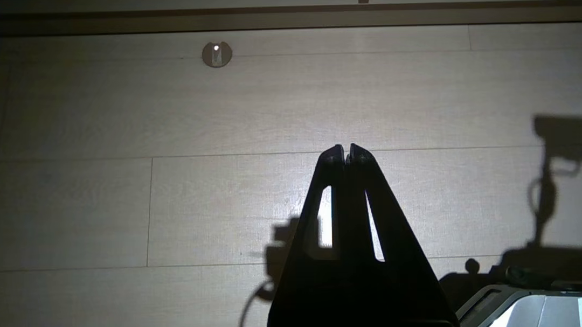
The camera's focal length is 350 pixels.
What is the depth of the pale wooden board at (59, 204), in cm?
64.3
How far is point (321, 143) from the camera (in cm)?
65.7
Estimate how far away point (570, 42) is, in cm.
68.6
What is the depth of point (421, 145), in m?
0.654
